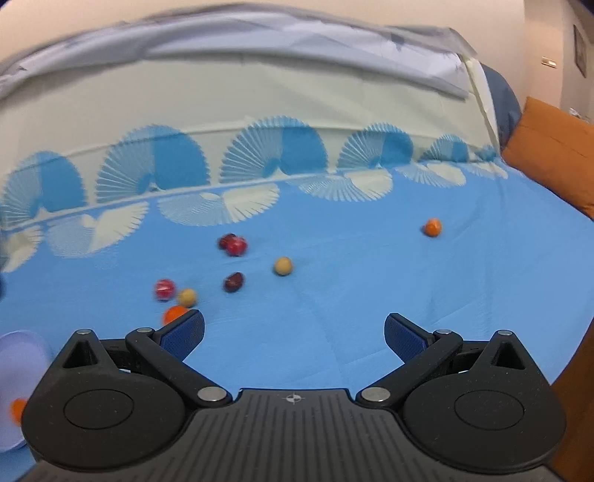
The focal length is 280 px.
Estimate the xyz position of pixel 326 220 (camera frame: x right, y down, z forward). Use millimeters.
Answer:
(58, -52, 524)

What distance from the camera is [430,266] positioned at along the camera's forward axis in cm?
41.4

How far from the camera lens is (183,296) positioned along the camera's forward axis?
13.40 inches

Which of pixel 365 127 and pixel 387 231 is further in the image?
pixel 365 127

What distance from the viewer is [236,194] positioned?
0.607 metres

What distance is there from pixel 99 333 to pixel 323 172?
2.033ft

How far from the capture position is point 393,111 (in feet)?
2.303

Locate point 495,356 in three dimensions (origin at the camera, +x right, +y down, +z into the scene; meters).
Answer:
(0.063, 0.034, 0.065)

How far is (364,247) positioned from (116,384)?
0.436 m

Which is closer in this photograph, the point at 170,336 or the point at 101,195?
the point at 170,336

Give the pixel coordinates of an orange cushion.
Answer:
(550,148)

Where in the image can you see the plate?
(22,349)

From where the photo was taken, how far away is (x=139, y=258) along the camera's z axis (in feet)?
1.407

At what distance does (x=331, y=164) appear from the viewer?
2.333 feet

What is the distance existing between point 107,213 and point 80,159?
0.492 ft

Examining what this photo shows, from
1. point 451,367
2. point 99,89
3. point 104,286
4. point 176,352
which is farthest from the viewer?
point 99,89

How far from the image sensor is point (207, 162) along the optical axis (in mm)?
599

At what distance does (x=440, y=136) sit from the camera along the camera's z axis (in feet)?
2.569

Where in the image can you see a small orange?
(17, 408)

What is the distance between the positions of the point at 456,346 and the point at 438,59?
984 millimetres
